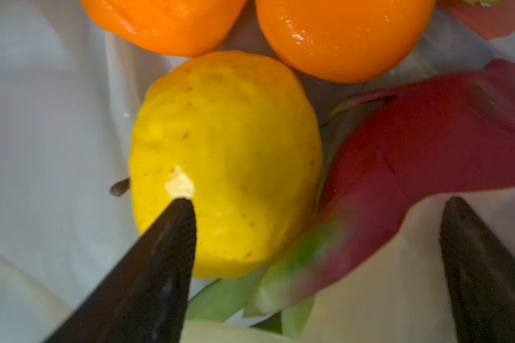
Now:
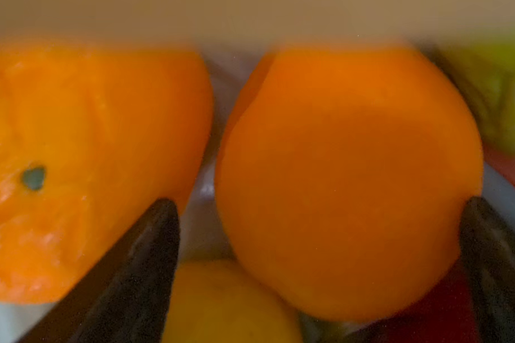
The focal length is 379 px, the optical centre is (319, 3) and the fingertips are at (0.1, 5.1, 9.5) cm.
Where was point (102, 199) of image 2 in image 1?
out of view
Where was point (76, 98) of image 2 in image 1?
out of view
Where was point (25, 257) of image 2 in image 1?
[143, 7]
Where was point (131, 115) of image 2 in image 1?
out of view
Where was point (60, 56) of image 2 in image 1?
out of view
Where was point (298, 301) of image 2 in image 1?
[303, 63]
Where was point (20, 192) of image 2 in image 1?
out of view
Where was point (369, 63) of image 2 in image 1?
out of view
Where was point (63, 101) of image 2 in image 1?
out of view
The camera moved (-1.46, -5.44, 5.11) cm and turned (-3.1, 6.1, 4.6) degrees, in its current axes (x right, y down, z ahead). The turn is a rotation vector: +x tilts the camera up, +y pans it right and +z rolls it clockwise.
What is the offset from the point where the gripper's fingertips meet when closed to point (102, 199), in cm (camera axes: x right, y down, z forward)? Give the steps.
Same point in image 1: out of view, so can't triangulate
Depth ≈ 9.1 cm
Right of the camera ≈ -5.2 cm
Down from the camera ≈ 4.4 cm
From the fingertips = (right, down, depth) − fingertips = (-5.2, 4.4, 9.1) − (0.1, 5.1, 9.5) = (-5.3, -0.7, -0.4) cm
Between the fingers? no
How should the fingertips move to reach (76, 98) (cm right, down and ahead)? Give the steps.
Same point in image 1: out of view, so can't triangulate
Depth ≈ 8.8 cm
Right of the camera = (x − centre x) × depth / focal length = (76 − 319) × 8.8 / 379 = -5.6 cm
Down from the camera = (y − centre y) × depth / focal length = (98 − 3) × 8.8 / 379 = 2.2 cm
From the fingertips = (right, down, depth) − fingertips = (-5.6, 2.2, 8.8) − (0.1, 5.1, 9.5) = (-5.7, -2.9, -0.7) cm
Between the fingers? no
